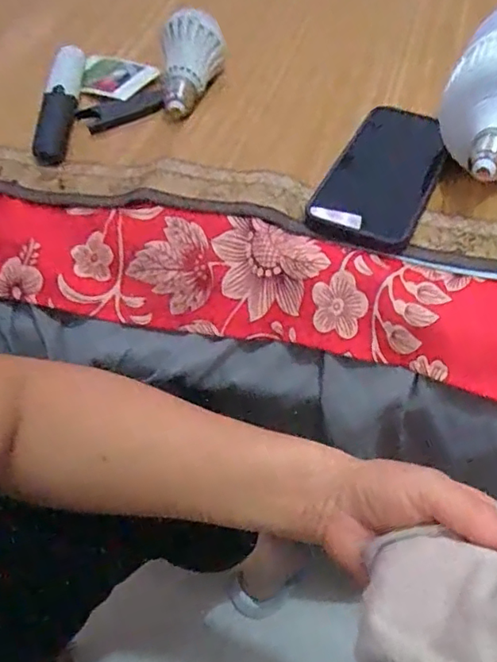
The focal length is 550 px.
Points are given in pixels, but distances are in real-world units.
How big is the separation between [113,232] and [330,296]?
0.174 metres

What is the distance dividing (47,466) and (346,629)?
0.547 meters

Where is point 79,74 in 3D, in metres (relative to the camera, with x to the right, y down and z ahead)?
(-0.151, -0.231, 0.570)

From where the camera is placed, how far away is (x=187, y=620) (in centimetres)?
68.9

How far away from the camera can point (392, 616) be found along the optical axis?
0.660 ft

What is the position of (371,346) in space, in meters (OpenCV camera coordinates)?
(0.085, 0.011, 0.371)

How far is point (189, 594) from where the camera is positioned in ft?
2.299

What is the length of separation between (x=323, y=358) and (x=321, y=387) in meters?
0.022

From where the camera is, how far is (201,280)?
0.413 meters

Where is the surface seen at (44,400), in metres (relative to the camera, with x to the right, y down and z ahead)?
(-0.115, 0.042, 0.327)

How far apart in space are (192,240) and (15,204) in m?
0.157

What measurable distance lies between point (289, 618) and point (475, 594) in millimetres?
579

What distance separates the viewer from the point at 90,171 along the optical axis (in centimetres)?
49.0

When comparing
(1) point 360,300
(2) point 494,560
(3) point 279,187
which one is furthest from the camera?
(3) point 279,187

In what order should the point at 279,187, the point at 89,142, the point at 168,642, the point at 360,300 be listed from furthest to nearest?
the point at 168,642
the point at 89,142
the point at 279,187
the point at 360,300

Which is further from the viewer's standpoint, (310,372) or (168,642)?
(168,642)

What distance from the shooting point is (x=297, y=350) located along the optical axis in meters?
0.388

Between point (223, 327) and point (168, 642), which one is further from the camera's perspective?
point (168, 642)

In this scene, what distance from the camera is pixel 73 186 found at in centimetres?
48.3

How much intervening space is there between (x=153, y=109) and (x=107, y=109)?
4.4 cm

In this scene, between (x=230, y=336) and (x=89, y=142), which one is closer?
(x=230, y=336)

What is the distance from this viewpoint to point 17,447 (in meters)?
0.310

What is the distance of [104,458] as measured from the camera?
311 millimetres
